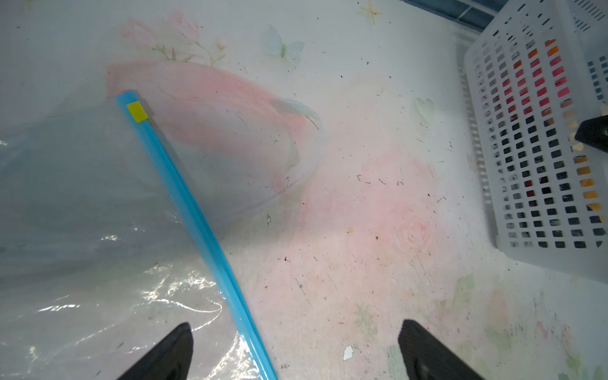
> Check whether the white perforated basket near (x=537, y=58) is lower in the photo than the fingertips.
No.
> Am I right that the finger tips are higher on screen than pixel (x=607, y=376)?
Yes.
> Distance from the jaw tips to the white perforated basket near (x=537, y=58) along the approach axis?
Approx. 21.1 cm.
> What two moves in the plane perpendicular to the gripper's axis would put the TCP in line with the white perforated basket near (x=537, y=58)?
26.6 cm right / 11.9 cm up.
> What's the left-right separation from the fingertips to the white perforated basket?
26.6 cm right.
